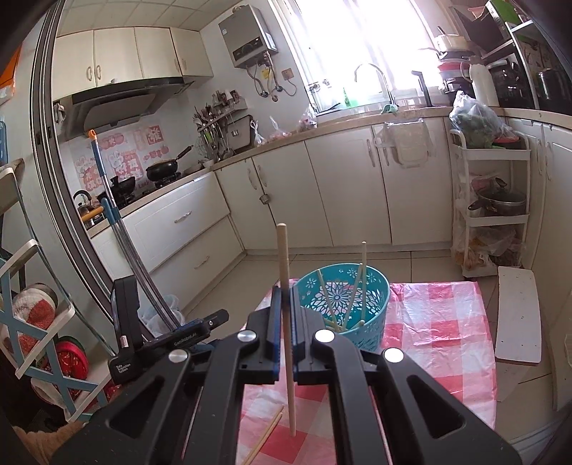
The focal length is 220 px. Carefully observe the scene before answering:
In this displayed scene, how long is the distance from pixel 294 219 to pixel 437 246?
88.6 cm

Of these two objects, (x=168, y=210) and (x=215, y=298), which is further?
(x=215, y=298)

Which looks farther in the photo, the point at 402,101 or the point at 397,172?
the point at 402,101

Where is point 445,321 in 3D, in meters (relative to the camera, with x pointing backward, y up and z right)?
(-0.298, -0.148, 0.287)

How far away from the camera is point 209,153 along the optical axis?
1.833m

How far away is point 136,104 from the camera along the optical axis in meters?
1.122

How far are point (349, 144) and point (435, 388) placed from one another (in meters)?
1.114

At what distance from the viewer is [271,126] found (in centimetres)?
140.6

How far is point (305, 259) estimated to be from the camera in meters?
1.452

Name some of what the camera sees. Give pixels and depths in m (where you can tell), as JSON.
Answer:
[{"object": "white board", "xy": [518, 315]}, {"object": "white storage trolley", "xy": [490, 215]}, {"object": "basket", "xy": [343, 297], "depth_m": 0.312}]

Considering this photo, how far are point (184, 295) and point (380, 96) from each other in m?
1.906

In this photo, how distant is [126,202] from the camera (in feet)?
3.512

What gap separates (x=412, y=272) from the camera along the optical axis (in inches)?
39.77

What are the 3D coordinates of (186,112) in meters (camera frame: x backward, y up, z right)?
(-1.722, 1.236, -0.964)

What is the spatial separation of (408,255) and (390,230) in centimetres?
18.9

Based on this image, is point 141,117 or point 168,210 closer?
point 168,210

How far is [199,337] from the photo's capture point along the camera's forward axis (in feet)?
0.666

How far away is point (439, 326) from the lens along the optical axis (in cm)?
29.7
